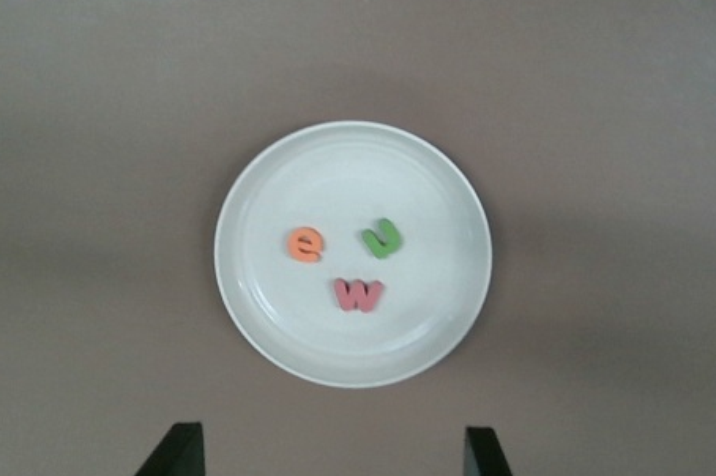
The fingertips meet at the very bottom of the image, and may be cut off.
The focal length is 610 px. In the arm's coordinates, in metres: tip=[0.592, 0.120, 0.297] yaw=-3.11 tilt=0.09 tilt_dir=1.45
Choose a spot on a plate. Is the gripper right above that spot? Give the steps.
Plate: pixel (343, 182)
Going straight down, the gripper lands at: (364, 229)
Offset right in the image ≈ -0.016 m
Offset up in the image ≈ 0.036 m
Image right, in the arm's axes = (cos(yaw), sin(yaw)) = (cos(-3.11), sin(-3.11)) = (-1.000, -0.032)
Image up, in the arm's axes = (-sin(yaw), cos(yaw)) = (0.032, -1.000)
Move = offset right * image right + offset up * image up = -0.016 * (-1.000, -0.032) + 0.036 * (0.032, -1.000) = (0.017, -0.035) m
Goal = tip + move = (0.592, 0.120) + (0.017, -0.035) = (0.609, 0.085) m
Length of the move = sqrt(0.017^2 + (-0.035)^2) = 0.039 m
Lined up (within 0.02 m)? 0.039 >= 0.02, so no
